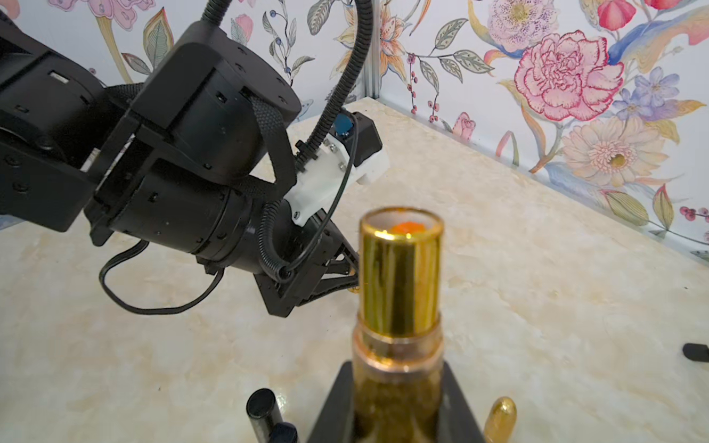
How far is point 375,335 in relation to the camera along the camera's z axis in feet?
0.25

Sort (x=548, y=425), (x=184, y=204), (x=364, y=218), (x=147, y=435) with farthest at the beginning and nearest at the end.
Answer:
(x=147, y=435) > (x=548, y=425) > (x=184, y=204) > (x=364, y=218)

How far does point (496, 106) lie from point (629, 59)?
22.1cm

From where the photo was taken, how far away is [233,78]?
0.590 feet

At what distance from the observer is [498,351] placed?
14.57 inches

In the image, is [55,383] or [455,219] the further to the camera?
[455,219]

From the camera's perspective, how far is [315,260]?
0.27 metres

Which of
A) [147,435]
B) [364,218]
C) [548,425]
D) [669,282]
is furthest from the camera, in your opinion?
[669,282]

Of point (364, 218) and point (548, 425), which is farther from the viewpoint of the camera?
point (548, 425)

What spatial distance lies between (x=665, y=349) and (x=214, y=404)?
1.484 ft

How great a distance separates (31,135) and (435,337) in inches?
7.65

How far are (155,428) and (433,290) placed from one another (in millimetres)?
364

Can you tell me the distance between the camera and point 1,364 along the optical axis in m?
0.40

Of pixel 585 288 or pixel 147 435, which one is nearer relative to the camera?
pixel 147 435

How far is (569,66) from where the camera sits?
49.0 centimetres

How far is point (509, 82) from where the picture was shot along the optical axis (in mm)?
576

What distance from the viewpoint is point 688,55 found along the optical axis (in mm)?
376

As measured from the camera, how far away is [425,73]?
0.71m

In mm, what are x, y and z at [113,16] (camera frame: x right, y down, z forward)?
(-342, -277, 528)

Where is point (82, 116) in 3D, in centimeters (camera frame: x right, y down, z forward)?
(-13.6, -5.1, 19.3)

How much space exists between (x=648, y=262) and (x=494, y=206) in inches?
8.17

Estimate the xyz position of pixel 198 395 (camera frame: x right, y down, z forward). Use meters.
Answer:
(-0.140, 0.147, 0.366)

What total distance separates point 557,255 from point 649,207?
18.1 centimetres
